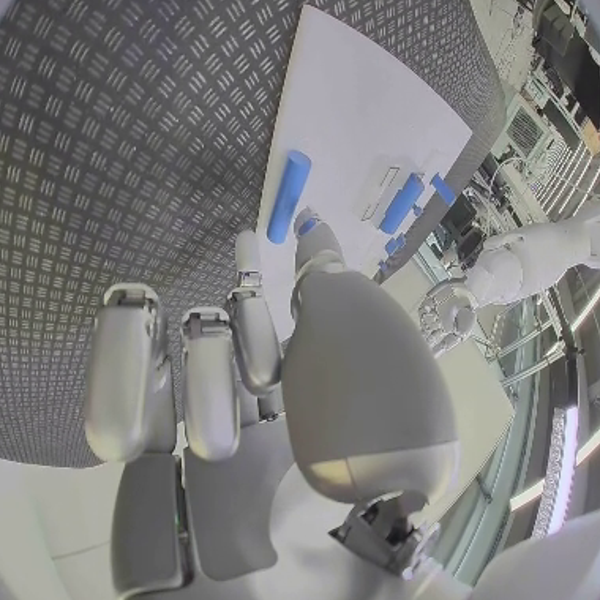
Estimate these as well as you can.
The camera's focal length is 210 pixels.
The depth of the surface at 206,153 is 0.088 m.
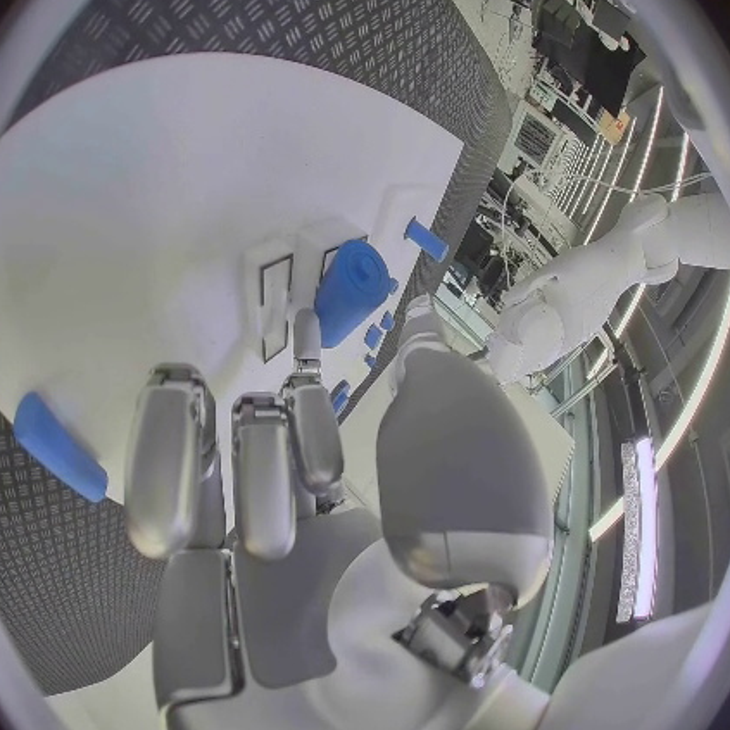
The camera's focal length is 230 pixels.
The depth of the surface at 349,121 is 0.097 m.
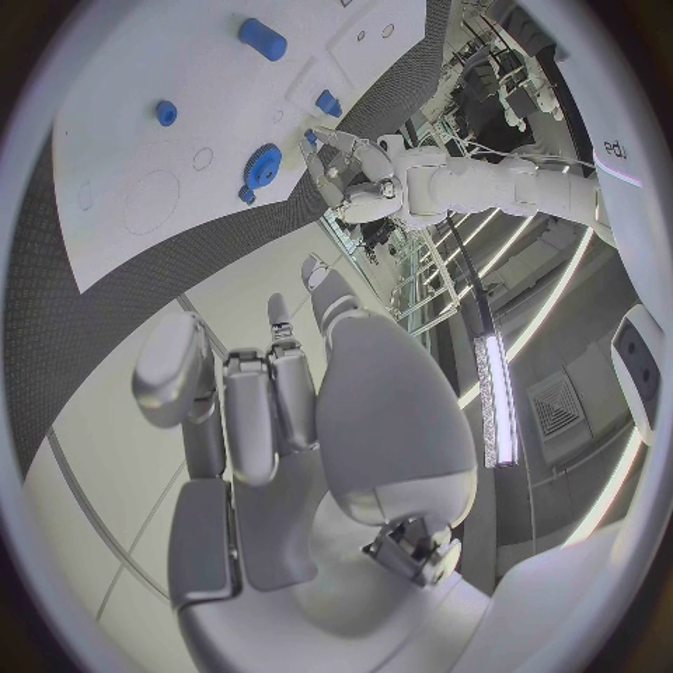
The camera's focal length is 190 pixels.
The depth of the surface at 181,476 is 0.735 m.
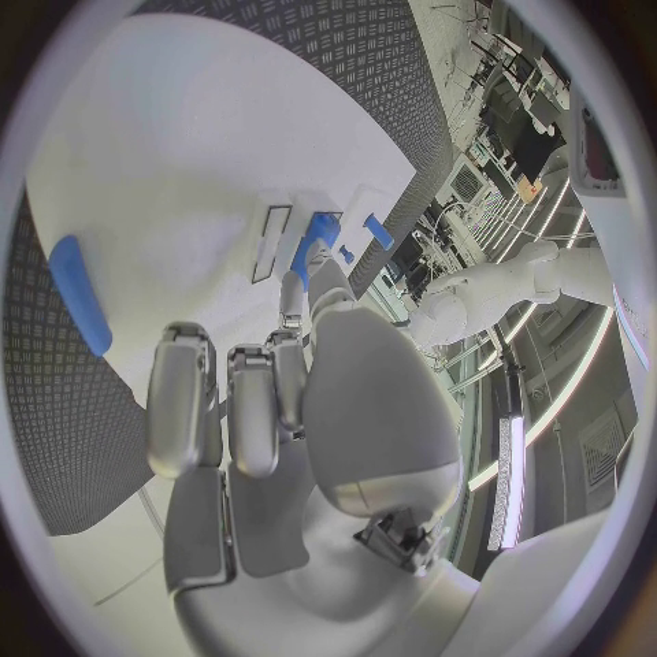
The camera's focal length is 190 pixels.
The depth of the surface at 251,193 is 0.095 m.
